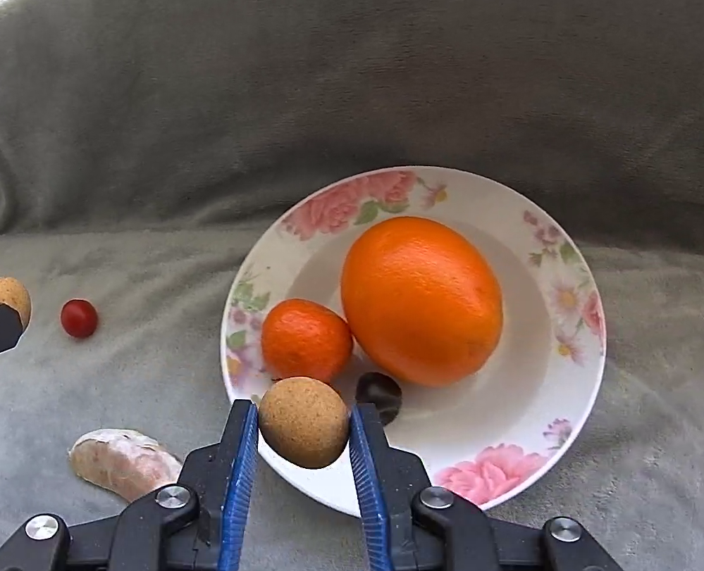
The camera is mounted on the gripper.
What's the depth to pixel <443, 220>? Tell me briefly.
23.2cm from the camera.
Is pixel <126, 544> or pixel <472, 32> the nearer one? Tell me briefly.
Should be pixel <126, 544>.
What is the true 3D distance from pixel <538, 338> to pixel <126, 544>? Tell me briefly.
My estimate is 18.6cm.
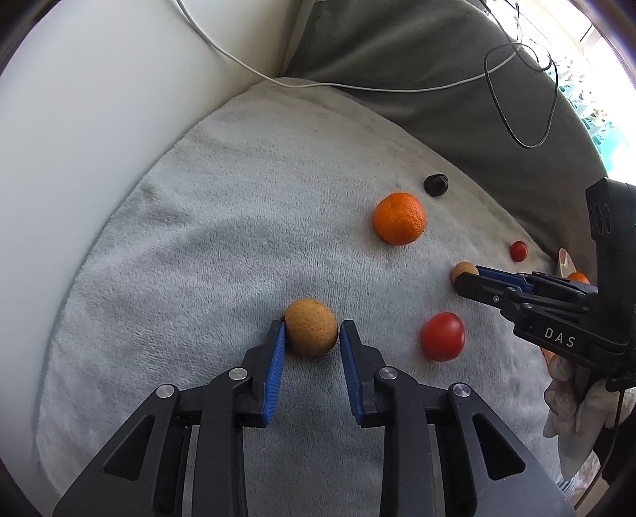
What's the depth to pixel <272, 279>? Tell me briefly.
13.3cm from the camera.
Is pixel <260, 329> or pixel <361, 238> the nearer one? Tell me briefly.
Should be pixel <260, 329>.
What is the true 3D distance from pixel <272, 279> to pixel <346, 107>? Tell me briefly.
My estimate is 19.9cm.
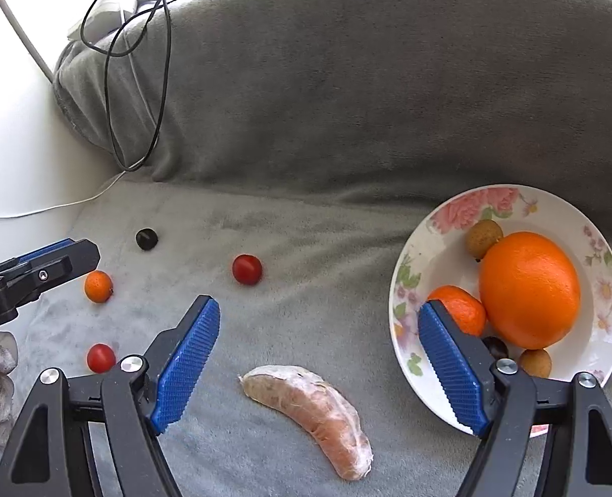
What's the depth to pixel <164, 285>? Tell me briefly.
28.7cm from the camera.
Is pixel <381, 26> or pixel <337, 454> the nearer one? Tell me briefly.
Should be pixel <381, 26>.
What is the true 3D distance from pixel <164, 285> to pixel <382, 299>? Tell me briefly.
My estimate is 20.7cm.
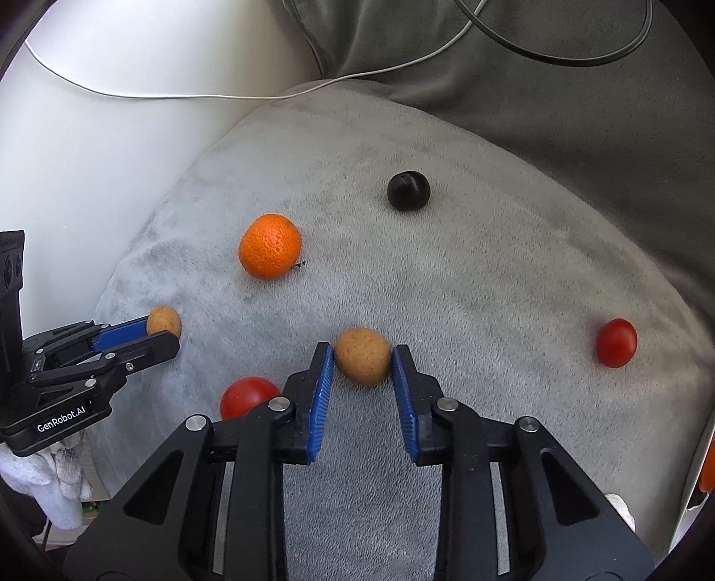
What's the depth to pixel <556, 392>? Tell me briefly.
10.0cm from the camera.
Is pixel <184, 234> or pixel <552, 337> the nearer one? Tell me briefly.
Should be pixel <552, 337>.
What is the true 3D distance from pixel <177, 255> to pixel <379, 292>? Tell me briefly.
My estimate is 16.2cm.
